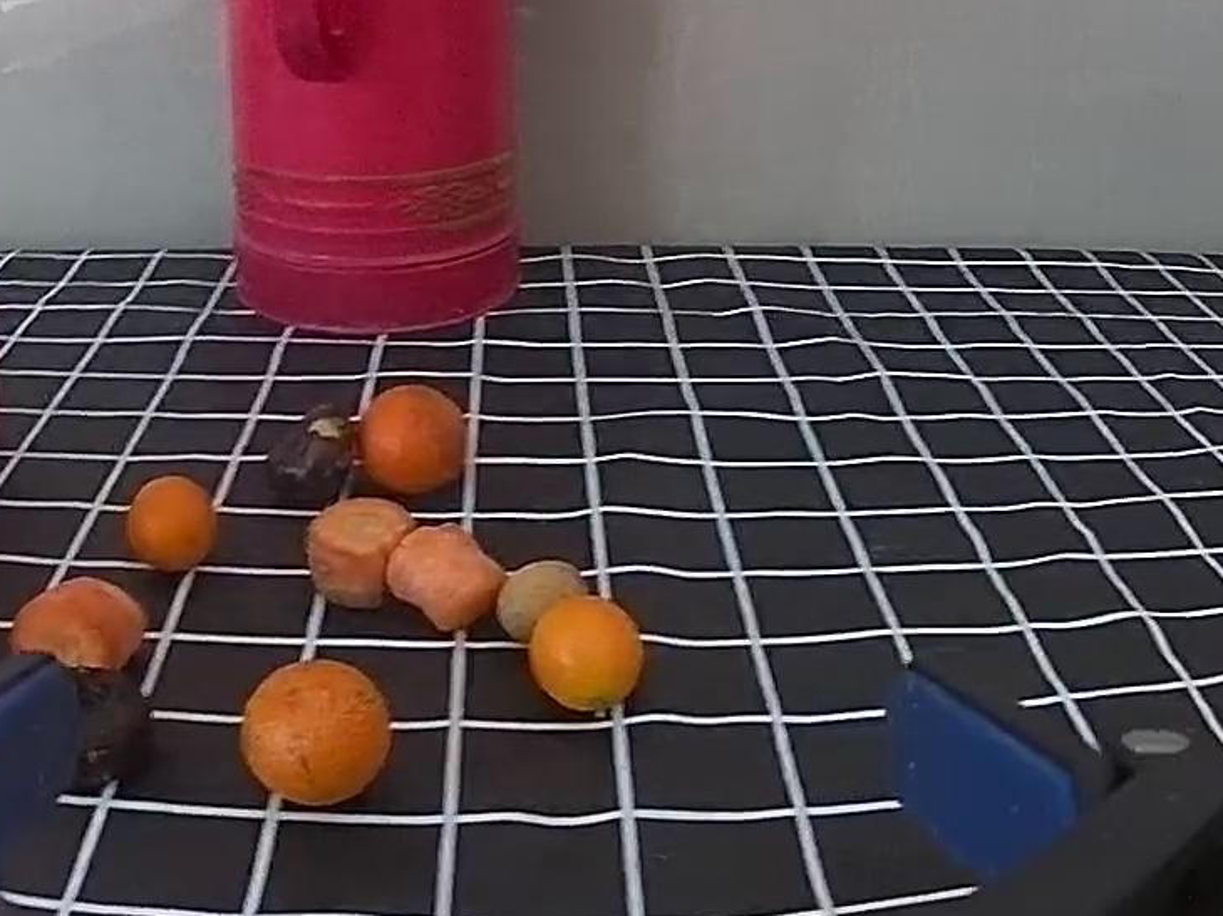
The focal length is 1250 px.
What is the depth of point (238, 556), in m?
0.418
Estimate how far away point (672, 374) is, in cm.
55.2
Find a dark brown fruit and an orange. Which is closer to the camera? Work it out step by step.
Dark brown fruit: pixel (307, 471), depth ≈ 44.4 cm
Orange: pixel (585, 652), depth ≈ 33.7 cm
Compare the depths: 33.7 < 44.4
Answer: orange
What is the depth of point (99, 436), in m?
0.498
